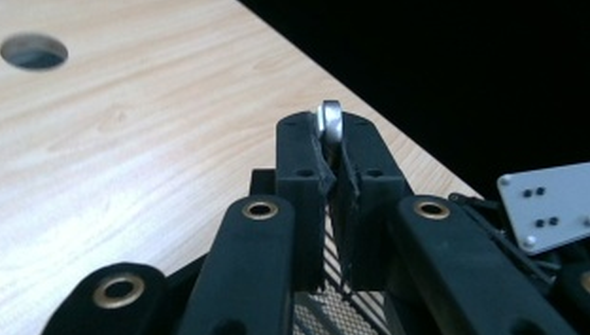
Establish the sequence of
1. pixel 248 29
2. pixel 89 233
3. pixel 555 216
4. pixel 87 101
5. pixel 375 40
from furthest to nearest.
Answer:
pixel 375 40
pixel 248 29
pixel 87 101
pixel 89 233
pixel 555 216

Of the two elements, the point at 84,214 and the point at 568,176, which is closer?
the point at 568,176

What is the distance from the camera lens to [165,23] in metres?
0.436

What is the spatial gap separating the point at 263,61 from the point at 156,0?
139 millimetres

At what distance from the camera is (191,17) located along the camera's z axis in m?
0.459

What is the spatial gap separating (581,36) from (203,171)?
736 mm

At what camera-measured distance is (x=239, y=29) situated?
47.7 cm

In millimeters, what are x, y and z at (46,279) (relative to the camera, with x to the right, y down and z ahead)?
(-146, 66, 241)

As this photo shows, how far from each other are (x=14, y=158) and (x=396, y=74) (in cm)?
90.3

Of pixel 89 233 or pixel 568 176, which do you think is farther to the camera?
pixel 89 233

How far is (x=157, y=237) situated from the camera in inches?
11.12

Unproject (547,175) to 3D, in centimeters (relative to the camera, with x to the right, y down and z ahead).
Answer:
(15.0, 0.4, 24.2)

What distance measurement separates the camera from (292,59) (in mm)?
474

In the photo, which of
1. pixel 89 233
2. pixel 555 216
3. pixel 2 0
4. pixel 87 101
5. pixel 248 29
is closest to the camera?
pixel 555 216

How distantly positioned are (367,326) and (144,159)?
206 millimetres

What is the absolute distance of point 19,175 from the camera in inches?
10.84

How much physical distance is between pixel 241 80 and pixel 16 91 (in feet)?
0.636

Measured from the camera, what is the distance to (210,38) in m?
0.446

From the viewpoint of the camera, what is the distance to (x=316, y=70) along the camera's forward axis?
18.87 inches

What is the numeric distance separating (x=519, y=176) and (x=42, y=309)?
0.948 ft

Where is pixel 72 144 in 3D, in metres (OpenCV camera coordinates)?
(-0.165, -0.017, 0.304)

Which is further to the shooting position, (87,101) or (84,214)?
(87,101)

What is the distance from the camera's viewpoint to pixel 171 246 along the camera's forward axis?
0.922 feet
